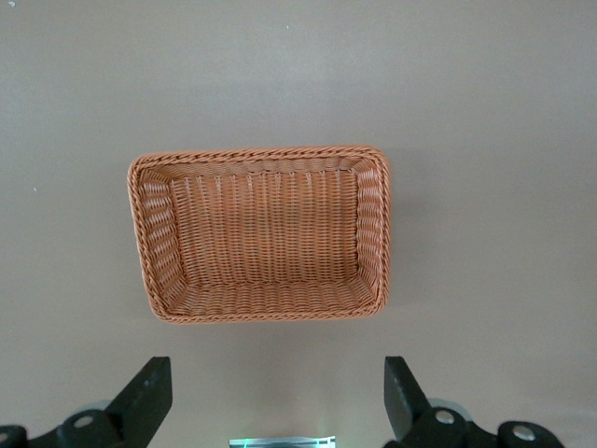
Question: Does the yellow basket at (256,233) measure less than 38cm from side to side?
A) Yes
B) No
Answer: A) Yes

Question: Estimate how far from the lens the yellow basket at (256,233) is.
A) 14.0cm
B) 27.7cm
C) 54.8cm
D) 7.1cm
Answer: C) 54.8cm

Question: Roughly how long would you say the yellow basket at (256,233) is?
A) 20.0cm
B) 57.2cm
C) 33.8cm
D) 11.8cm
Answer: C) 33.8cm

